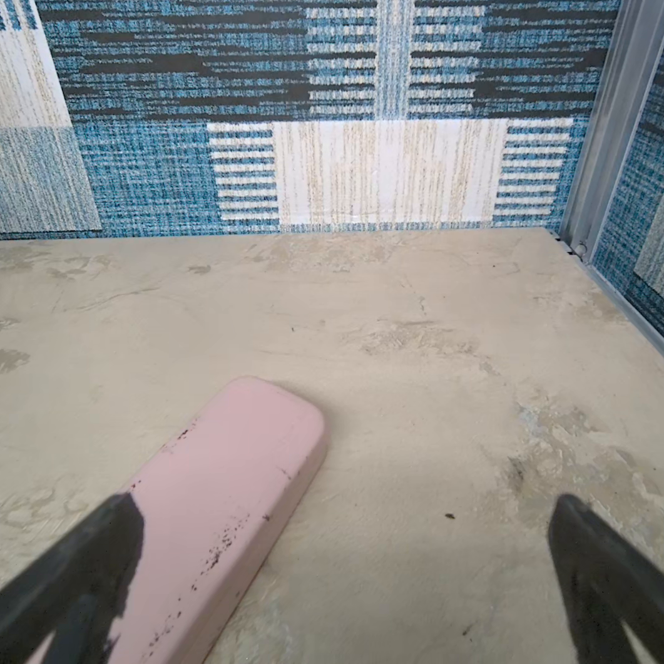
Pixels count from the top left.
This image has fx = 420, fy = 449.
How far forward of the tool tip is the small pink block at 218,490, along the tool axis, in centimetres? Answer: 7.6 centimetres
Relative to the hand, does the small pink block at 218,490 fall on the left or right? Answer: left
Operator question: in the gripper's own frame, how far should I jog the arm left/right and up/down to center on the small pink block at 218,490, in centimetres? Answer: 6.0 centimetres to the left; 8.3 centimetres down
